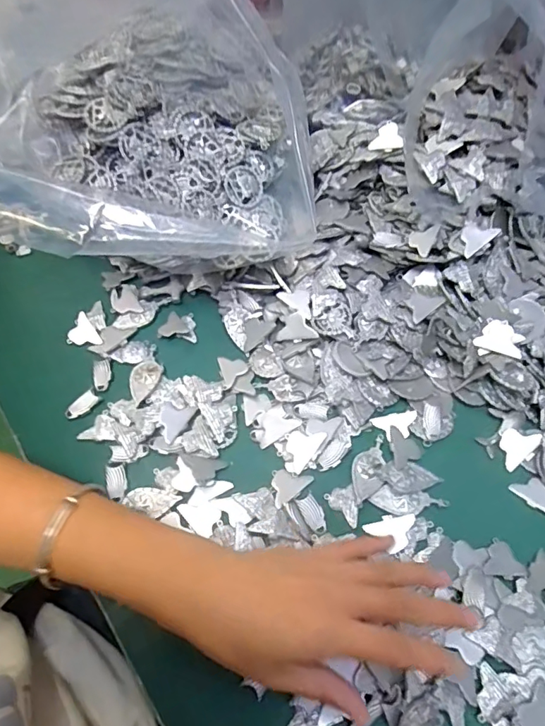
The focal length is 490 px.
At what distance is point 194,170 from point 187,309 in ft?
0.40

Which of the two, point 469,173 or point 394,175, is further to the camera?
point 394,175

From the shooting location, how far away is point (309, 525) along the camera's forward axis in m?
0.35

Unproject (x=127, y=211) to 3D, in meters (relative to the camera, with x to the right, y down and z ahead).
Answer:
(-0.111, -0.116, 0.377)

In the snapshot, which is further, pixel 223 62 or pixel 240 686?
pixel 223 62

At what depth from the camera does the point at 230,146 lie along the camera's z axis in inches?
16.45

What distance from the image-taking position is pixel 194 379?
40.7 cm

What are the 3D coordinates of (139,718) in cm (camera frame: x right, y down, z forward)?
(-9.7, 25.9, 35.7)

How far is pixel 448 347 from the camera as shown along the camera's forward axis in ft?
1.31

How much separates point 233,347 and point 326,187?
7.11 inches

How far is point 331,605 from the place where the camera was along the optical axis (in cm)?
25.9

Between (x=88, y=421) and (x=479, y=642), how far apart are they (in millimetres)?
323

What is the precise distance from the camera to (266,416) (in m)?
0.39

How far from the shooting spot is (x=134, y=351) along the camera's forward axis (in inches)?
17.09

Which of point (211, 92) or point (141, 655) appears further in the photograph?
point (211, 92)

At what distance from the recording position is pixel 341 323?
410 millimetres

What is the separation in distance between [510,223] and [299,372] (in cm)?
23.0

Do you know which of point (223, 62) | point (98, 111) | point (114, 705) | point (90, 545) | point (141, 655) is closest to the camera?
point (90, 545)

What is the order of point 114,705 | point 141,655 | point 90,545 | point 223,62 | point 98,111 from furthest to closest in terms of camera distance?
point 223,62, point 98,111, point 114,705, point 141,655, point 90,545

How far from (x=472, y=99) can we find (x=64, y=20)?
0.46 metres

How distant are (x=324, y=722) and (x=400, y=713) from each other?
46 mm

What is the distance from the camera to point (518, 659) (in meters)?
0.31

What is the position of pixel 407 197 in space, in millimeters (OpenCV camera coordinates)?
(122, -150, 442)
